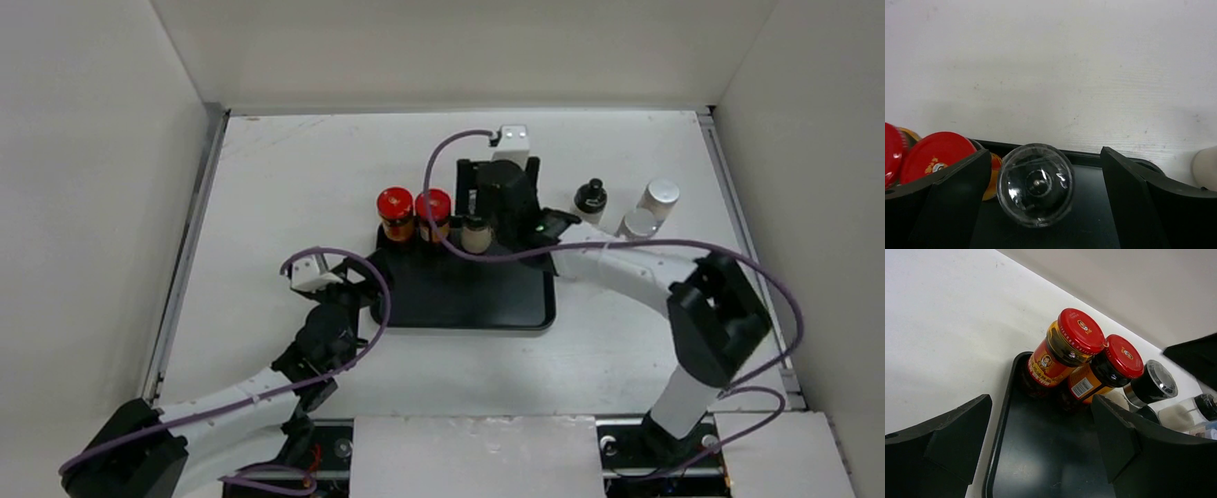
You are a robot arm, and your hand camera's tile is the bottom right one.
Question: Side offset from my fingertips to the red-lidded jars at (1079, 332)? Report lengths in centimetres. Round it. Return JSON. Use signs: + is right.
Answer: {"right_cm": 4}

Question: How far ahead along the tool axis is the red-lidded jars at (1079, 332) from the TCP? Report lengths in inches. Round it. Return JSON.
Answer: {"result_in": 4}

